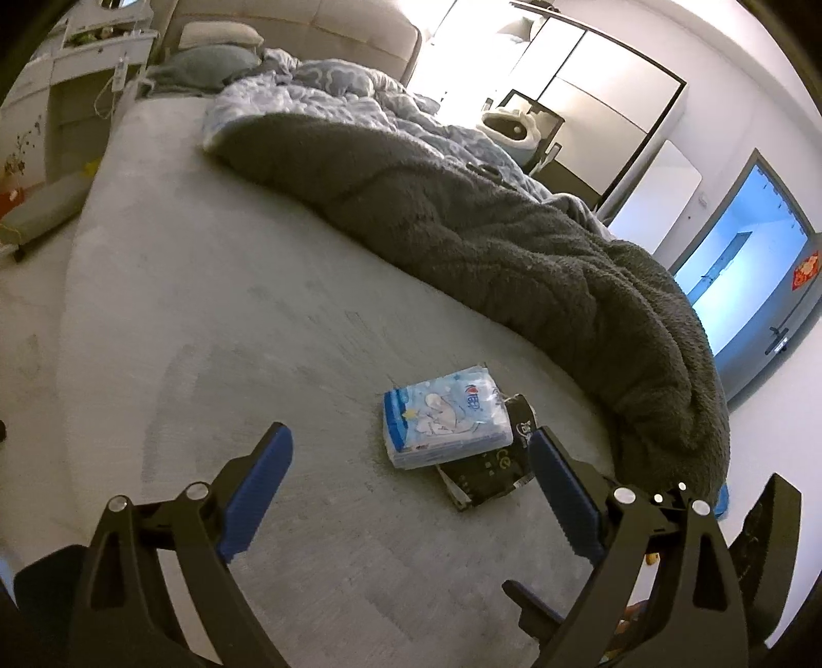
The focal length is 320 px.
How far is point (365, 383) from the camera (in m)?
0.218
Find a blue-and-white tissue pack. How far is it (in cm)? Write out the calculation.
Pixel: (446, 418)
Edges: (385, 434), (504, 402)
Span in the image = √((504 − 385)² + (434 − 402)²) = 123 px
Real span ≈ 7.5 cm
Distance = focal length × real span / span in the image = 320 × 7.5 / 123 = 19.5 cm
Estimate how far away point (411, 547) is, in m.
0.153
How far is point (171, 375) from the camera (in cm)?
15.5
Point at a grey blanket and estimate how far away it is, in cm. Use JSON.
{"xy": [595, 302], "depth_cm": 30.2}
